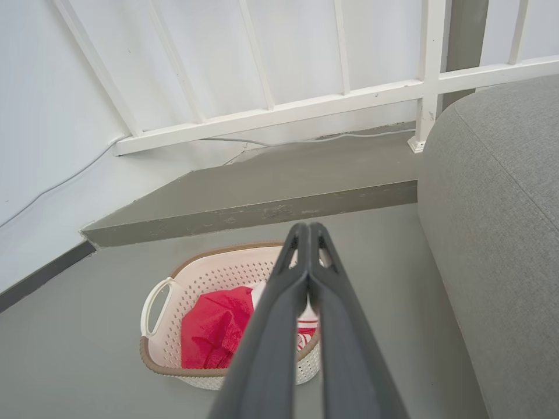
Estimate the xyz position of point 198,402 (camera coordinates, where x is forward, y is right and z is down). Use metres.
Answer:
(0.480, -0.135, 0.323)

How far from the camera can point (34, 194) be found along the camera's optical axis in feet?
2.432

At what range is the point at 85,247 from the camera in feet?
2.862

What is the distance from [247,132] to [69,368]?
78.5 centimetres

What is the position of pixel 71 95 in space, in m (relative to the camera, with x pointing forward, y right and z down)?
(0.714, -0.510, -0.280)

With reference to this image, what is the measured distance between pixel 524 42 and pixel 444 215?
0.562 metres

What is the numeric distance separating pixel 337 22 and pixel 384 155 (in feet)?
1.154

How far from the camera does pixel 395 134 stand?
84.8 centimetres

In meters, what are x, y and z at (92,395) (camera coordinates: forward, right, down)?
(0.537, -0.347, 0.347)

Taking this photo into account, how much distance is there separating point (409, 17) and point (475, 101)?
0.563 metres

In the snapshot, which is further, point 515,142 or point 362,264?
point 362,264

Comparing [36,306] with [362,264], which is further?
[36,306]

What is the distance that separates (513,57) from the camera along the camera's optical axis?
0.605 m

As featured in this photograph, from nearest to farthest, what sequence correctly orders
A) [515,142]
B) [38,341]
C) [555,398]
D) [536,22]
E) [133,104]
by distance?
[555,398], [515,142], [536,22], [38,341], [133,104]

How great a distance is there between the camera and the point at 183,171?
0.980 m

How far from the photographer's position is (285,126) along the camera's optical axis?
976 millimetres

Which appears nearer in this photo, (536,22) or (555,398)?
(555,398)

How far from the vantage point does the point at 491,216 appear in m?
0.273

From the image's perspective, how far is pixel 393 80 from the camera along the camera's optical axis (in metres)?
0.875

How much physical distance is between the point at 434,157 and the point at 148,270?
71.6 cm

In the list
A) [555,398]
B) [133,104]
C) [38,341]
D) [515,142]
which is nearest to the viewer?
[555,398]

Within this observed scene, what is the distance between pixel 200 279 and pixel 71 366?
33.9 centimetres

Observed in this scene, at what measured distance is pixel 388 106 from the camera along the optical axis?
0.904m
